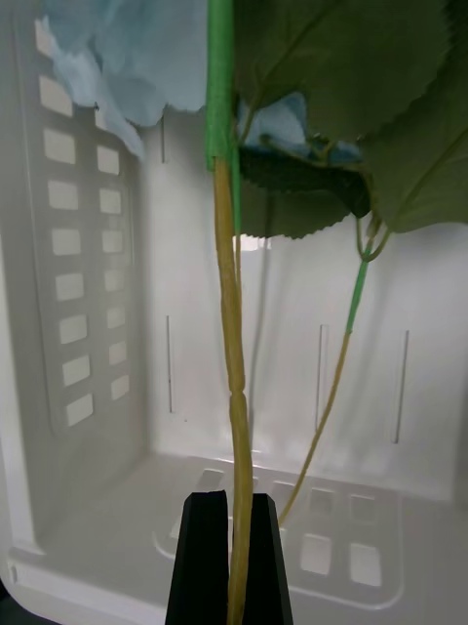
The z-distance from the camera to point x=218, y=296 is 264 mm.
Along the camera's viewing axis, point x=128, y=442 is 277 mm out.
The distance from point x=94, y=399 to point x=59, y=337 is 51 mm.
The distance from the camera to point x=94, y=399 is 243 mm.
Measured from the camera, point x=40, y=136 is 193 mm away.
